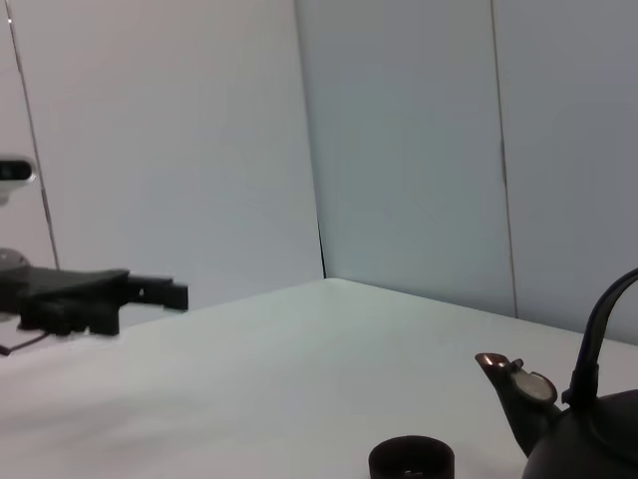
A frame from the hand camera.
If you stretched a string from pixel (172, 123) straight to pixel (186, 69), how long would it be? Reply in plain English.
=> I'd say 0.079 m.
Work out which of pixel (263, 115) and pixel (284, 437) is closer to the camera. Reply in plain English.
=> Going with pixel (284, 437).
In this picture, how far from the camera is pixel (265, 67)? Reply in plain English.
=> 0.926 m.
Guess how far pixel (186, 69) is from the lens. Reply in plain English.
=> About 0.863 m.
Farther one, pixel (322, 257) or pixel (172, 123)? Reply in plain English.
=> Pixel (322, 257) is the farther one.
What's the depth of pixel (551, 452) in this frame? Reply in plain English.
=> Estimated at 0.260 m.
Pixel (265, 67) to pixel (322, 257), how far? Reply in plain English.
=> Around 0.321 m, point to point.
